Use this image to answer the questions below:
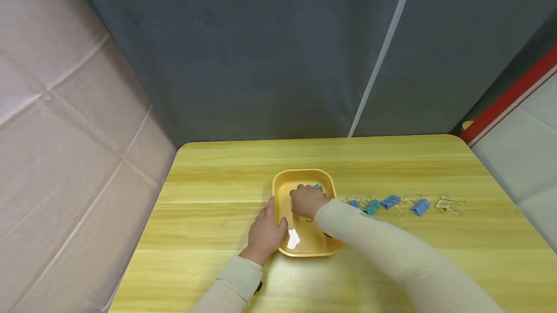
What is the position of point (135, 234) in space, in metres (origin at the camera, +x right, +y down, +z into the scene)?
(-0.386, 0.234, 0.544)

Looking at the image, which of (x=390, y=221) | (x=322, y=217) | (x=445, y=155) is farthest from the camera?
(x=445, y=155)

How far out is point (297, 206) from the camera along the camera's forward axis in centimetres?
44.2

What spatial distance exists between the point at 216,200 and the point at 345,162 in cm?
42.1

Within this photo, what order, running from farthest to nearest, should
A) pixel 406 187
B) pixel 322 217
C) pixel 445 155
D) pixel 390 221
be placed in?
1. pixel 445 155
2. pixel 406 187
3. pixel 390 221
4. pixel 322 217

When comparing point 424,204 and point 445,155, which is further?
point 445,155

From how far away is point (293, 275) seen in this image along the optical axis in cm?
46.0

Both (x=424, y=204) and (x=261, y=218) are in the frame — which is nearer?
(x=261, y=218)

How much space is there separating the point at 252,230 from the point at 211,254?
14.4 cm

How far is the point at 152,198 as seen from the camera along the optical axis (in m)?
0.61

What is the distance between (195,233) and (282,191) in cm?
26.3

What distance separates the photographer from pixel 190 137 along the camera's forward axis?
28.05 inches

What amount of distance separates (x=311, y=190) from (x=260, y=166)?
254 millimetres

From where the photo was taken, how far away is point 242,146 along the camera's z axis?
71.6cm

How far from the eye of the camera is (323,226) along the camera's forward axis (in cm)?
36.4

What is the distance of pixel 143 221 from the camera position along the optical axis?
0.57 meters

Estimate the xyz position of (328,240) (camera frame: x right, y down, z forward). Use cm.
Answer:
(12.1, 23.4, 50.1)

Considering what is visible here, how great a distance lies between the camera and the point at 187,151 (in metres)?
0.72

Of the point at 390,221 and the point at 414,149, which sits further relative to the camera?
the point at 414,149

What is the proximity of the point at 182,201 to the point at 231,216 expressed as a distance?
6.29 inches

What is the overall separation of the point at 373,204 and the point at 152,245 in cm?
58.8

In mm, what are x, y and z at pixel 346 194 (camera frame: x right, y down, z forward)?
(189, 123, 578)

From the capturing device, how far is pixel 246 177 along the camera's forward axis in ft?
2.11
